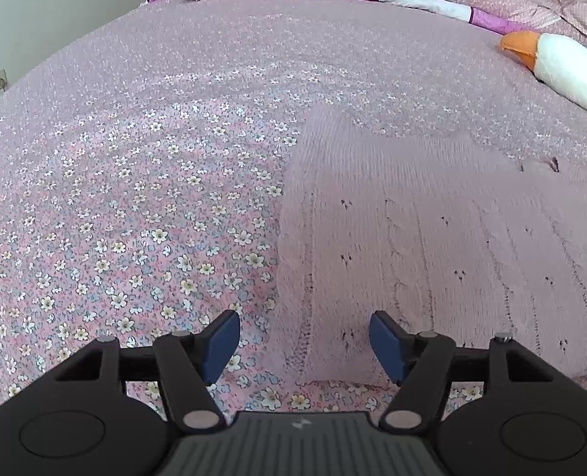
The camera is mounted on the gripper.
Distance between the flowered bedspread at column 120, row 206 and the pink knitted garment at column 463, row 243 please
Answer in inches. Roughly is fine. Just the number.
11
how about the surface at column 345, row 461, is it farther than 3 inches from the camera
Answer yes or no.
No.
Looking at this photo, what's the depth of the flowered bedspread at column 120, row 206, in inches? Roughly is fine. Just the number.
11
